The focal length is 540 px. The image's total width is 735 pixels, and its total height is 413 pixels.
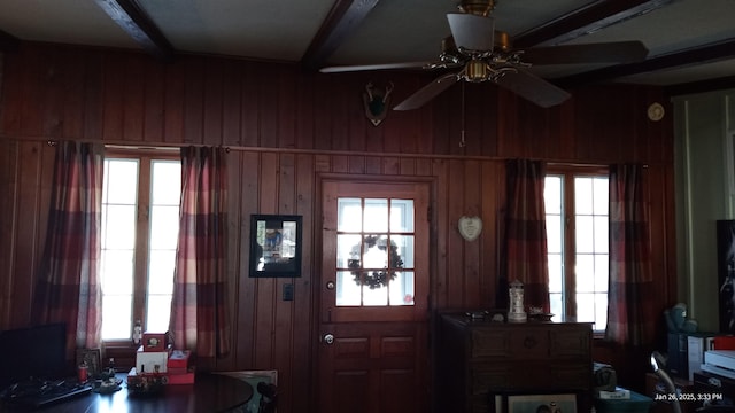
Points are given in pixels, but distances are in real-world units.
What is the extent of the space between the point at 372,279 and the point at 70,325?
2005 millimetres

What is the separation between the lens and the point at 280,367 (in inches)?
148

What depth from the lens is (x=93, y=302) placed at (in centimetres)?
346

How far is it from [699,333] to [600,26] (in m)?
2.55

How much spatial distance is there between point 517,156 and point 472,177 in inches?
15.6

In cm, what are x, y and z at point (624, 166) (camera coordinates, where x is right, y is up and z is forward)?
(203, 31, 426)

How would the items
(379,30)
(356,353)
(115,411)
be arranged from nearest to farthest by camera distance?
1. (115,411)
2. (379,30)
3. (356,353)

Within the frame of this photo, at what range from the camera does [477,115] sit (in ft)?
13.5

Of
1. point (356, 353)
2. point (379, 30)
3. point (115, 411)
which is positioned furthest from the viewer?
point (356, 353)

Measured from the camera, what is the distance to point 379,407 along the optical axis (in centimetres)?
388

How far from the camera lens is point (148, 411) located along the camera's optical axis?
2.62m

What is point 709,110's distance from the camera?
428 cm

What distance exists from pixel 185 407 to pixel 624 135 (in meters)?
3.76

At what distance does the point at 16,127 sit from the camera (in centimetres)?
348

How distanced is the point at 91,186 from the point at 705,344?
4.36 meters

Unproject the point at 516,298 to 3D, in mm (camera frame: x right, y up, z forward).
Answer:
(980, -609, 3551)

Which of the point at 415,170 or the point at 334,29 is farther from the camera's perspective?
the point at 415,170

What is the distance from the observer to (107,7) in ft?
8.87

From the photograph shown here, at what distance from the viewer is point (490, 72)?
232 centimetres

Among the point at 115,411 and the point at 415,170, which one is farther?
the point at 415,170

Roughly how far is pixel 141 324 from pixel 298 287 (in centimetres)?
107

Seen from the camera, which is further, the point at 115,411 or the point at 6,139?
the point at 6,139

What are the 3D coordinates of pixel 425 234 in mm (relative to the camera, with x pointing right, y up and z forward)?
(434, -211, 4031)
